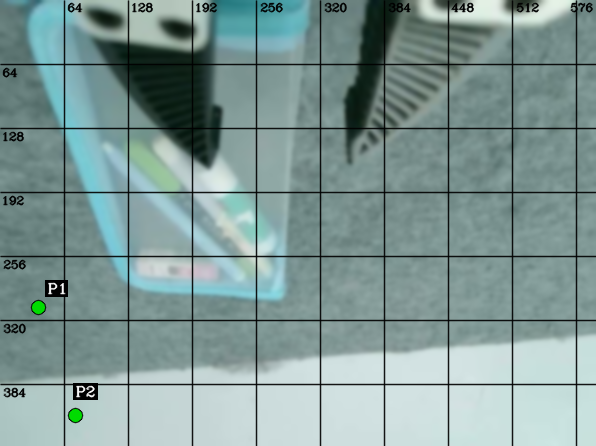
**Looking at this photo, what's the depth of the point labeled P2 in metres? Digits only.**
0.382

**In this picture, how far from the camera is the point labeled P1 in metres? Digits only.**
0.303

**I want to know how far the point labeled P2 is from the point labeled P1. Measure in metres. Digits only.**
0.141

